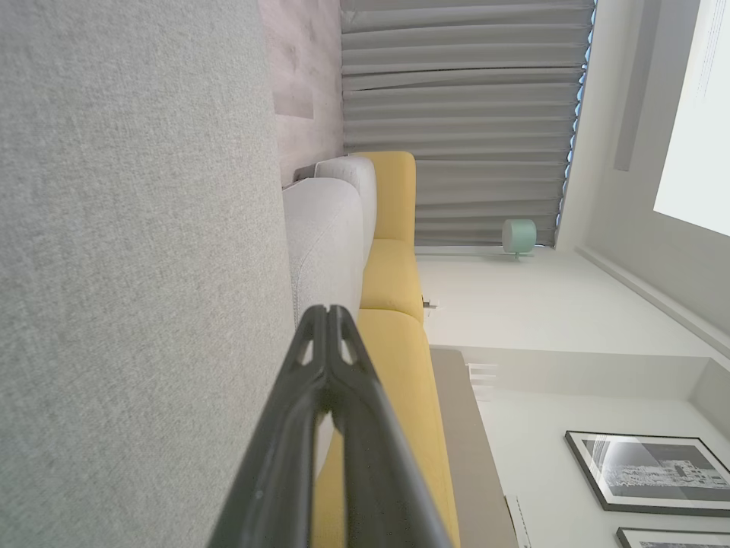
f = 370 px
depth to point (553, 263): 343.0 centimeters
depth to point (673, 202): 266.1 centimeters
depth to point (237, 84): 26.7 centimeters
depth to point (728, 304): 219.6 centimeters
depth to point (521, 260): 346.9 centimeters
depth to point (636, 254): 303.0 centimeters
